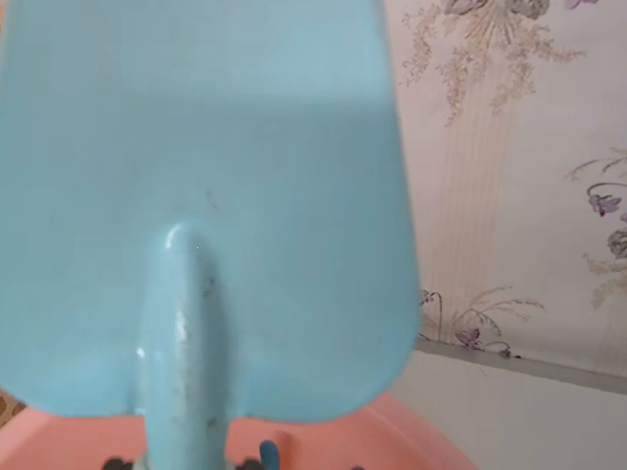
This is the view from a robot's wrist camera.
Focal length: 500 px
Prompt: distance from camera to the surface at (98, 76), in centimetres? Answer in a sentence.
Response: From where the picture was taken, the surface at (98, 76) is about 6.9 centimetres away.

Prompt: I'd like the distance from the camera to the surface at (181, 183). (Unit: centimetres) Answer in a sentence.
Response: From where the picture was taken, the surface at (181, 183) is about 7.5 centimetres away.

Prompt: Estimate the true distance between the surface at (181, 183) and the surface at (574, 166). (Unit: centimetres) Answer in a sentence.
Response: The straight-line distance between the surface at (181, 183) and the surface at (574, 166) is 39.1 centimetres.

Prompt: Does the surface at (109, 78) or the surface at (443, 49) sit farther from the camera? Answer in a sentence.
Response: Of the pair the surface at (109, 78) and the surface at (443, 49), the one farther out is the surface at (443, 49).

